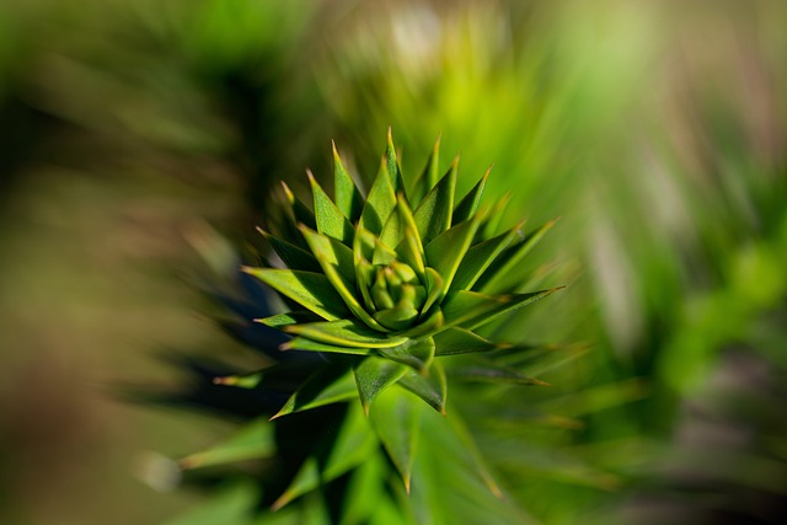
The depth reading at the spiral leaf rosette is 312mm.
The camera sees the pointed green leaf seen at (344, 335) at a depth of 308mm.
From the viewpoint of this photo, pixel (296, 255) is 318mm away.
